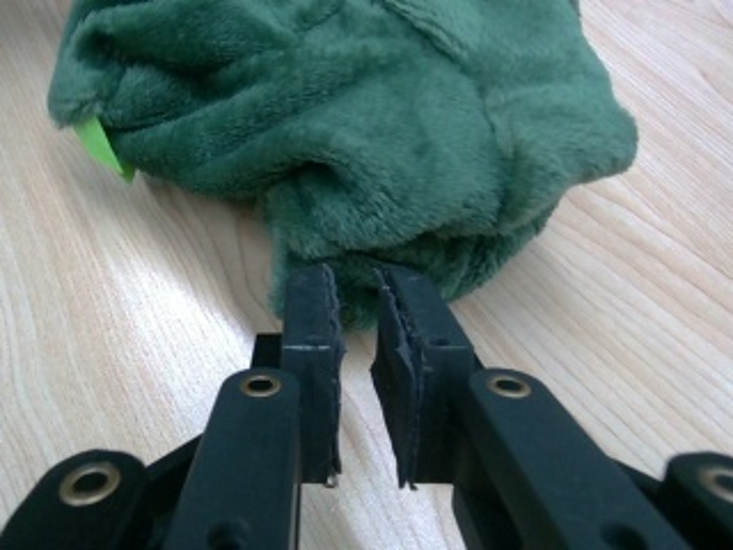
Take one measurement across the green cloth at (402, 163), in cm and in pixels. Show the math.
Physical span ~ 12.8 cm
Opposite edges: (131, 163), (628, 163)
Apparent span = 628 - 131 = 497 px
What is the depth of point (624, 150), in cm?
11.1
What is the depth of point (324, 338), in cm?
7.7
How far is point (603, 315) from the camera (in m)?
0.156
